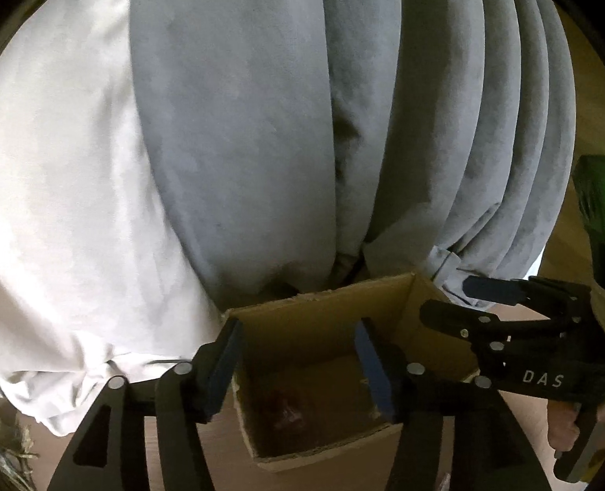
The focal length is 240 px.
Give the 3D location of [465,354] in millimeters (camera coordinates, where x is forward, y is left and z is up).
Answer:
(197, -176, -114)

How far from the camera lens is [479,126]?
0.760 feet

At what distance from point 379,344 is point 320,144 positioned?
0.467 feet

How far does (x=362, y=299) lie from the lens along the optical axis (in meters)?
0.263

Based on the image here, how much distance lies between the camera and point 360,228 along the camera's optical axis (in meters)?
0.264

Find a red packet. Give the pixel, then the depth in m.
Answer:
(286, 414), 0.243 m

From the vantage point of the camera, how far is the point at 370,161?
200mm

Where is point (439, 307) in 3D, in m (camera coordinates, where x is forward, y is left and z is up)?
(0.123, -0.081, -0.035)

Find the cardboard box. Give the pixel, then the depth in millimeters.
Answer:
[333,320], 266 millimeters

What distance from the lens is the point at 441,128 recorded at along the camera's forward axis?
0.177 meters

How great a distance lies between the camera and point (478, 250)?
0.353 m

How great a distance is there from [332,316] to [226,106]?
0.231 metres

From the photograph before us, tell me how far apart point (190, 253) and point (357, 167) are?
194mm

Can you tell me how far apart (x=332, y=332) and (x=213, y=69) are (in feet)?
0.962

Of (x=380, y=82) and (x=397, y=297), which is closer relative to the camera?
(x=380, y=82)

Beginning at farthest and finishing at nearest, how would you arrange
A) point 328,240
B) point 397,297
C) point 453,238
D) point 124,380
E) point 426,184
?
point 453,238 → point 397,297 → point 328,240 → point 426,184 → point 124,380

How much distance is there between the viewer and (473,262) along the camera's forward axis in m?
0.378

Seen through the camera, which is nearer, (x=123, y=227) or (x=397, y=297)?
(x=123, y=227)

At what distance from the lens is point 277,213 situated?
0.207 m
